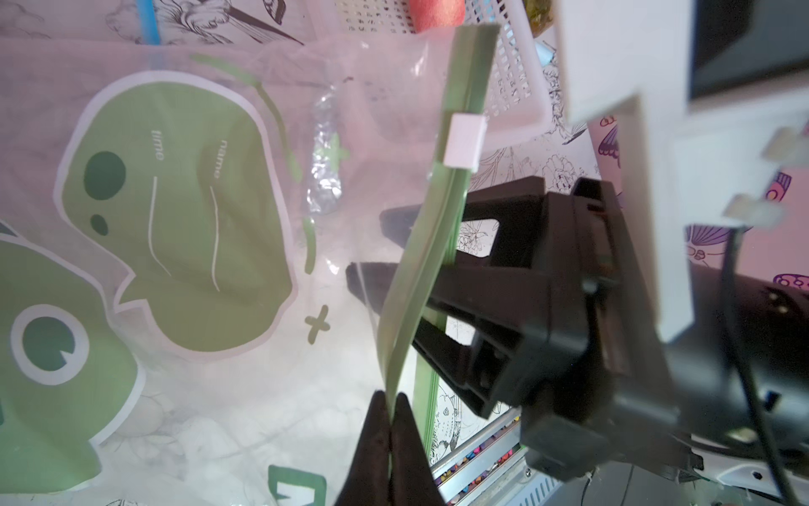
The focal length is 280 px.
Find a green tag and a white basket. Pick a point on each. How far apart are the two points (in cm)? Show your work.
Green tag: at (296, 487), depth ≈ 26.1 cm
White basket: at (518, 100), depth ≈ 36.8 cm
Difference in the image plane ≈ 46.1 cm
Depth difference = 36.8 − 26.1 = 10.7 cm
Distance = √(difference in the image plane² + depth difference²) = √(46.1² + 10.7²) = 47.3 cm
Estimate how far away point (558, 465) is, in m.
0.093
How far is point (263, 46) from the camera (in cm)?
30.1
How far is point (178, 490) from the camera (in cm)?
22.4
